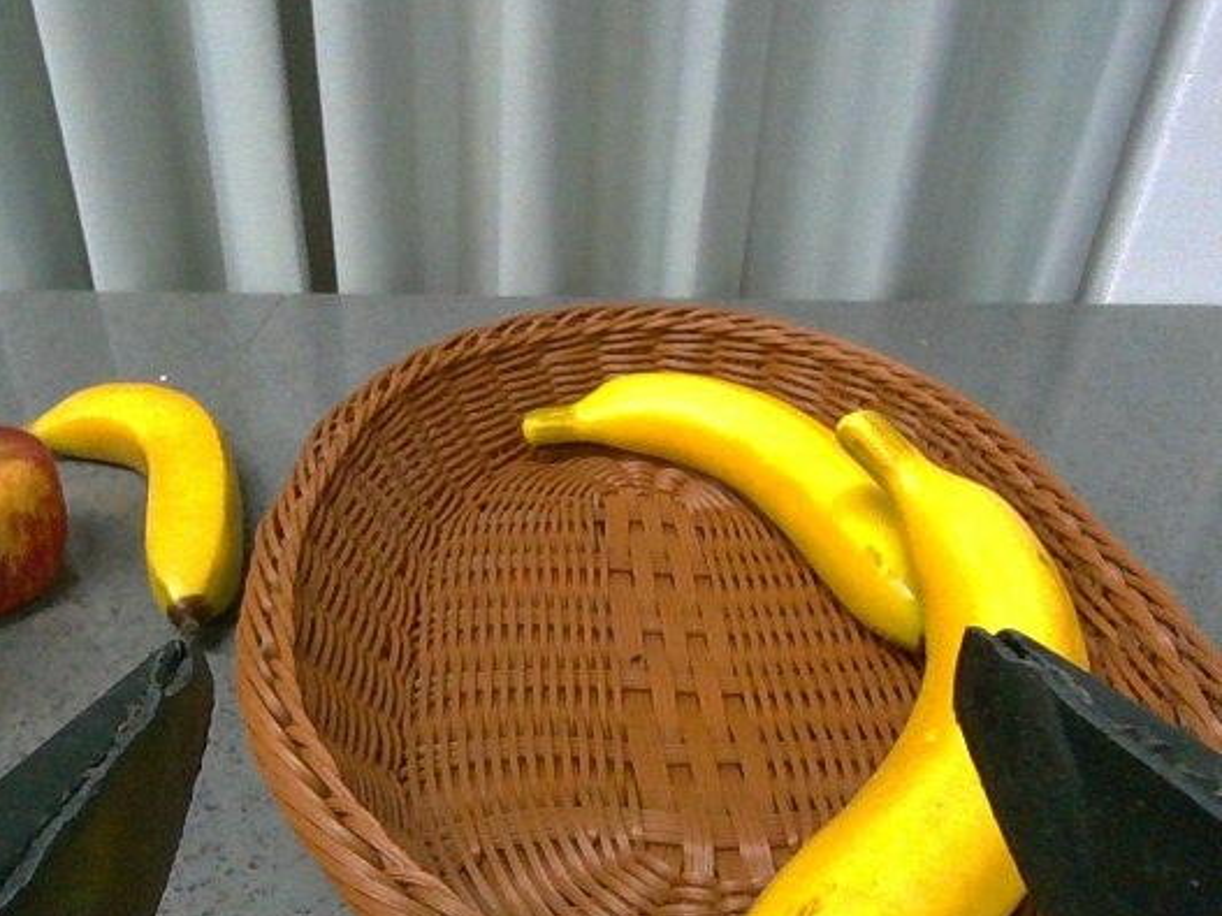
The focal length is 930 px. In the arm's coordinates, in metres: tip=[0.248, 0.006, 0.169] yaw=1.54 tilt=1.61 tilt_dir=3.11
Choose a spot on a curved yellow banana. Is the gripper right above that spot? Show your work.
Curved yellow banana: at (884, 907)
Where the gripper would land: below the image
Error right in the image ≈ 0.071 m
Error up in the image ≈ 0.044 m
Image right, in the arm's axes = (cos(yaw), sin(yaw)) = (cos(1.54), sin(1.54)) = (0.031, 1.000)
Image up, in the arm's axes = (-sin(yaw), cos(yaw)) = (-1.000, 0.031)
Move = error right * image right + error up * image up = 0.071 * (0.031, 1.000) + 0.044 * (-1.000, 0.031) = (-0.042, 0.072) m
Goal = tip + move = (0.248, 0.006) + (-0.042, 0.072) = (0.206, 0.078) m
Distance to move = sqrt((-0.042)^2 + 0.072^2) = 0.083 m
Lined up (within 0.02 m)? 0.083 >= 0.02, so no
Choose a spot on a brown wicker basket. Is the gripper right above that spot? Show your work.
Brown wicker basket: at (555, 692)
Where the gripper would land: below the image
Error right in the image ≈ 0.010 m
Error up in the image ≈ 0.149 m
Image right, in the arm's axes = (cos(yaw), sin(yaw)) = (cos(1.54), sin(1.54)) = (0.031, 1.000)
Image up, in the arm's axes = (-sin(yaw), cos(yaw)) = (-1.000, 0.031)
Move = error right * image right + error up * image up = 0.010 * (0.031, 1.000) + 0.149 * (-1.000, 0.031) = (-0.149, 0.015) m
Goal = tip + move = (0.248, 0.006) + (-0.149, 0.015) = (0.099, 0.021) m
Distance to move = sqrt((-0.149)^2 + 0.015^2) = 0.150 m
Lined up (within 0.02 m)? 0.150 >= 0.02, so no
